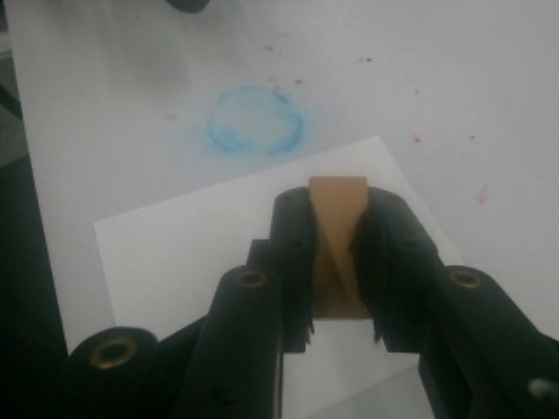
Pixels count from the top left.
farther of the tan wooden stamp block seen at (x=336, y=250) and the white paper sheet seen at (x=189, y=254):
the white paper sheet
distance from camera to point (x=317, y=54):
219 millimetres
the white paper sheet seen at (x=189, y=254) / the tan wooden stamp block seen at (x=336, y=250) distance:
91 millimetres
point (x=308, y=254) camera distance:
77 millimetres
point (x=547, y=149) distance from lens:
199 millimetres
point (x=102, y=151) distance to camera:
187 millimetres
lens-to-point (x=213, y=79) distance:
208 millimetres
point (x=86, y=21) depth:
222 millimetres
